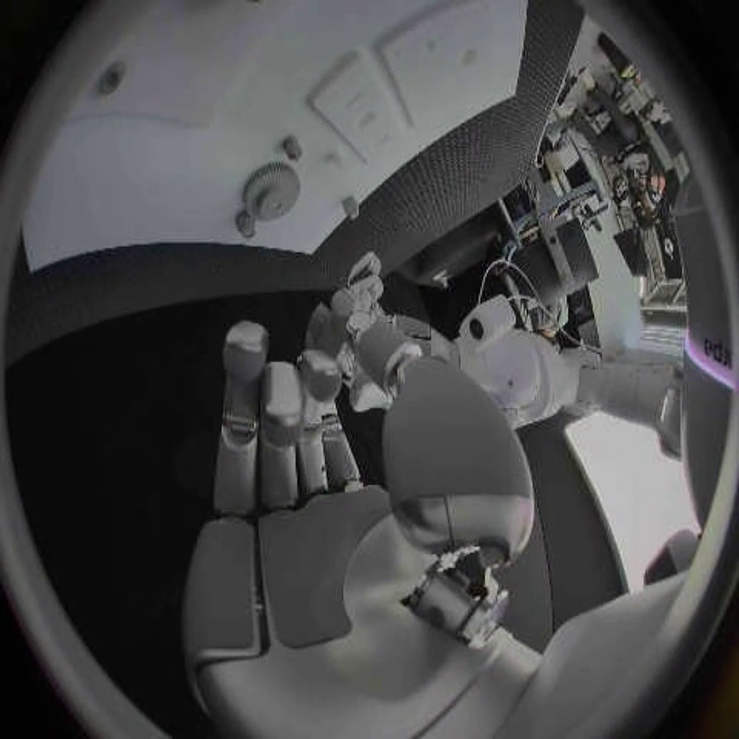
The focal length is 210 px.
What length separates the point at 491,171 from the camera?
12.82 inches

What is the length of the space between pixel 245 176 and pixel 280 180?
0.115ft

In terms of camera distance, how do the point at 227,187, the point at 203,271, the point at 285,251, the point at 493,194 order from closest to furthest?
the point at 227,187 → the point at 203,271 → the point at 285,251 → the point at 493,194

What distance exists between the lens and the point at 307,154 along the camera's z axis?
0.161 m

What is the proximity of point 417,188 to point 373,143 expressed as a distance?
174mm

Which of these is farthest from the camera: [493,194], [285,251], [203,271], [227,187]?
[493,194]

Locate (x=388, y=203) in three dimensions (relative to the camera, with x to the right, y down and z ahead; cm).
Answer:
(4.5, -23.5, 32.5)

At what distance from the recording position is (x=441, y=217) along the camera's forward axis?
19.06 inches

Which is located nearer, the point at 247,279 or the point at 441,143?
the point at 441,143

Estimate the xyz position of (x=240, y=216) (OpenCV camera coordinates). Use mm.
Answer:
(-132, -131, 177)

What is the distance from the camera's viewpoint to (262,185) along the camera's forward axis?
0.154 meters

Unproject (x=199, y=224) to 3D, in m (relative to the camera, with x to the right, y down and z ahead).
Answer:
(-0.168, -0.119, 0.153)

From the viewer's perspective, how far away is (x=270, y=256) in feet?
0.956

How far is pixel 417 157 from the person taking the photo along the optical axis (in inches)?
9.26

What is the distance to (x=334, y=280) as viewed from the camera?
1.827 ft

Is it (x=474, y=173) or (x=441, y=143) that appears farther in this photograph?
(x=474, y=173)

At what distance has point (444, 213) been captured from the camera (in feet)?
1.512

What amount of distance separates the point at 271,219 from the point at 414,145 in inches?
7.77

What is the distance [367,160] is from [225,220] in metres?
0.173

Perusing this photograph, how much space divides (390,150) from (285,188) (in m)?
0.137

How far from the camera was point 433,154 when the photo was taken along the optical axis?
237 mm

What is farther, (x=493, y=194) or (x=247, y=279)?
(x=493, y=194)

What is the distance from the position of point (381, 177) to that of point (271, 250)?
18.3 cm
